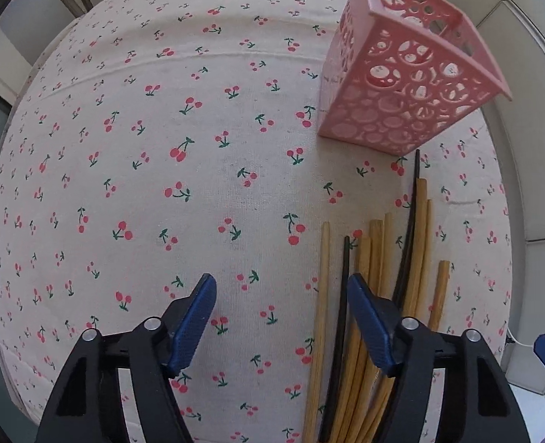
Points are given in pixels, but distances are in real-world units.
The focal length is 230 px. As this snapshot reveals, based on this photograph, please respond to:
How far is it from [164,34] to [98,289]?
0.19 meters

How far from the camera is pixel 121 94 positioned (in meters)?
0.12

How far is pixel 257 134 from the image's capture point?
12.5 cm

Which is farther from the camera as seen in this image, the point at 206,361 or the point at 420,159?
the point at 420,159

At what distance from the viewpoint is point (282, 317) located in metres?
0.11

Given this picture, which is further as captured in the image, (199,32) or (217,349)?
(199,32)

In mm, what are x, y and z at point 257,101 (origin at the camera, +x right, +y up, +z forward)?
(-10, 72, 128)

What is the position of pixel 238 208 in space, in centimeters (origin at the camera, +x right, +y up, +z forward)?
(-1.7, 0.7, 11.9)

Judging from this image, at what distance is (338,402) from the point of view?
105mm

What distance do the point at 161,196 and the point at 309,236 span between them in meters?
0.08

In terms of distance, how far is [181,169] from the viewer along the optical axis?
120 millimetres

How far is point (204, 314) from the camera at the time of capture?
0.314 ft

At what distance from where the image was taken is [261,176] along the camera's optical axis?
12.2 centimetres

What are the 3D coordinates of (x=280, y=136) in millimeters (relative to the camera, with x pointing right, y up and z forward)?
(4, 48, 126)

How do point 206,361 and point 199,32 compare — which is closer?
point 206,361

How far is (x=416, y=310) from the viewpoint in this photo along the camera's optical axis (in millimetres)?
116

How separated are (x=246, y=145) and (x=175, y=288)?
0.09 metres

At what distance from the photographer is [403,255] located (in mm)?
121

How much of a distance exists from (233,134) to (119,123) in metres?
0.08

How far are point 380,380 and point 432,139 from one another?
0.555 ft

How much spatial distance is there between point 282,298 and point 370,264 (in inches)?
2.04
